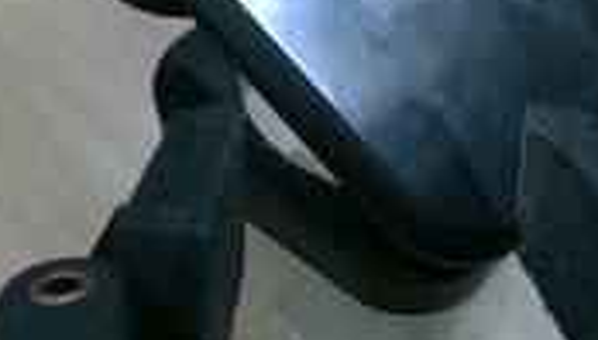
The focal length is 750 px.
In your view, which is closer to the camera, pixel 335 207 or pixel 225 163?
pixel 225 163

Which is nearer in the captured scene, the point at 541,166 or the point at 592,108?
the point at 541,166

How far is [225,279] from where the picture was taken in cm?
8.1

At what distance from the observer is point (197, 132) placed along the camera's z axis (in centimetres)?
9.2

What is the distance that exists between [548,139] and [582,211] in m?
0.01

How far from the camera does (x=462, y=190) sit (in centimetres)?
11.5

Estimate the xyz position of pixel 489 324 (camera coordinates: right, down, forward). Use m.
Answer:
(0.051, 0.041, 0.202)

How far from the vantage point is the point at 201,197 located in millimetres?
75

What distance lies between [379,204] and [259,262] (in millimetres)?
101

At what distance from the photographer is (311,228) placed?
137 mm

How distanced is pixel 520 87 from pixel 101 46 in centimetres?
17.4

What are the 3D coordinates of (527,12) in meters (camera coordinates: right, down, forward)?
(0.040, -0.028, 0.128)

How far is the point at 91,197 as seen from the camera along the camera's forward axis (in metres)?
0.23

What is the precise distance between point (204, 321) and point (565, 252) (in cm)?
4.1

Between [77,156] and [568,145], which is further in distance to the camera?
[77,156]

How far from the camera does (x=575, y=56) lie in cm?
13.0

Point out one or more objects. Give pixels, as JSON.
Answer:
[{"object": "jar", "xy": [348, 321]}]

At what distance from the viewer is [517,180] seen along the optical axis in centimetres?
12.1
